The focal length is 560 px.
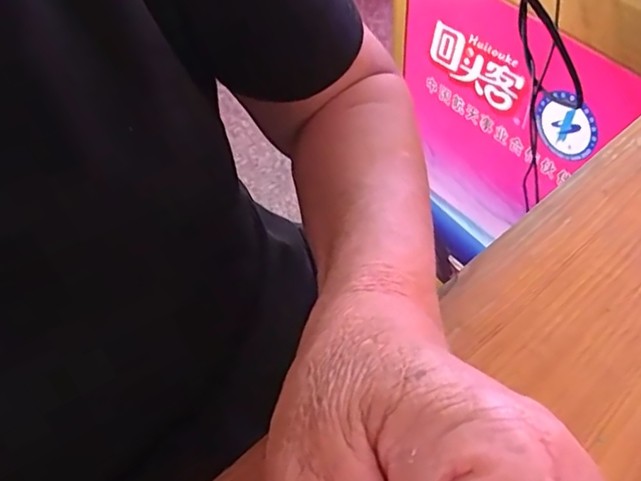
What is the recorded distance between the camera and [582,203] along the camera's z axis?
11.77 inches

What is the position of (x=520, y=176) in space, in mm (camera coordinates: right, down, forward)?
(281, -89, 745)

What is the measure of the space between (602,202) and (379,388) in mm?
244

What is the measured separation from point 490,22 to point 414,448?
0.690 metres

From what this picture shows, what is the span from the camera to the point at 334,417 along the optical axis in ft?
0.372

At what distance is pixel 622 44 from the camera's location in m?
0.522

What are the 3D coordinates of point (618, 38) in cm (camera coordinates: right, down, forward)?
(30.3, -20.7, 52.4)

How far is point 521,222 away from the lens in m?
0.290

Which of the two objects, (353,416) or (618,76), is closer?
(353,416)

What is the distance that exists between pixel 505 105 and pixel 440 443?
2.279 feet

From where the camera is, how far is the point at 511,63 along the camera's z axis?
67.4cm

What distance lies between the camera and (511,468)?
9.1 centimetres

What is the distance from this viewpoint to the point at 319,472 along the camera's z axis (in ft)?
0.356

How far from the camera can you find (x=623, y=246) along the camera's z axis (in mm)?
273

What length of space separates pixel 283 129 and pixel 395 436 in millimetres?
247

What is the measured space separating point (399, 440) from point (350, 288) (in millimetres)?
69

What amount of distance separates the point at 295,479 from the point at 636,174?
0.974 ft

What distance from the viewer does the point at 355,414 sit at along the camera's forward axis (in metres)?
0.111

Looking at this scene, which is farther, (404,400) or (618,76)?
(618,76)

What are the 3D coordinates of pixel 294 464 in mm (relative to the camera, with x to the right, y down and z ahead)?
(-4, 45, 114)
